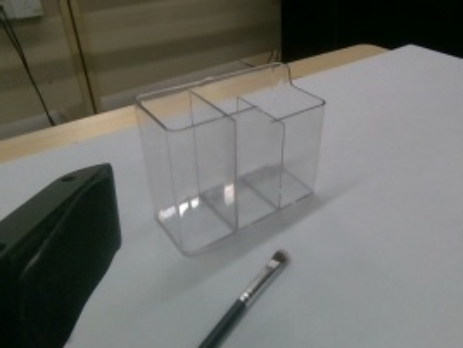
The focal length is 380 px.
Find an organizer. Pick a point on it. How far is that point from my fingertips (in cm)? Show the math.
Where the fingertips would meet: at (290, 173), depth ≈ 11.2 cm
Organizer: at (232, 125), depth ≈ 23.2 cm
Ahead = object depth − fingertip depth = 23.2 − 11.2 = 12.0 cm
Right of the fingertips ≈ -2.4 cm
Down from the fingertips ≈ -2.3 cm
Total distance = √(ahead² + right² + down²) = √(12.0² + (-2.4)² + (-2.3)²) = 12.5 cm
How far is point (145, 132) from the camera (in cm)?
24.3
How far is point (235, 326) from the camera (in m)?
0.218
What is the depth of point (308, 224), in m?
0.292
